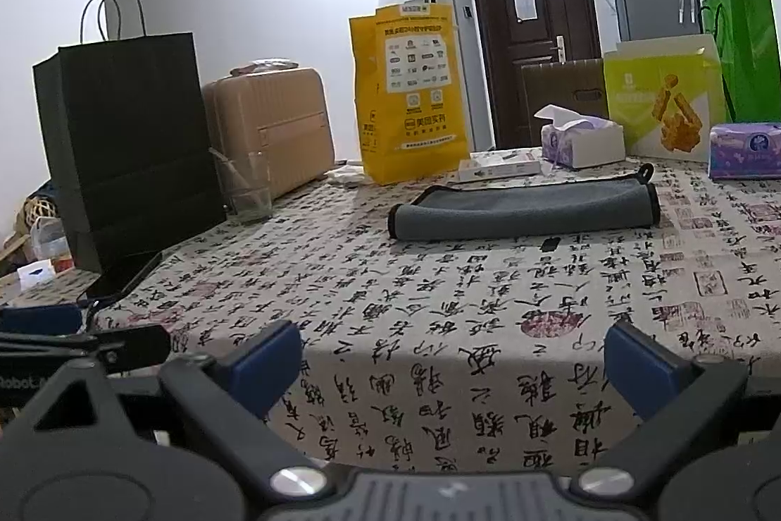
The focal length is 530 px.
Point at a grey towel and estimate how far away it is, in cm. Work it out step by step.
Location: (447, 213)
Edge pixels: (388, 221), (656, 194)
Span in pixels = √((656 - 388)² + (221 - 194)²) = 269 px
Real span ≈ 29.1 cm
Distance from the camera = focal length · real span / span in pixels = 530 · 29.1 / 269 = 57.3 cm
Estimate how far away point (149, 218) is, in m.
0.686
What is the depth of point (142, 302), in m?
0.490
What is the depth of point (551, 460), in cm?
32.1
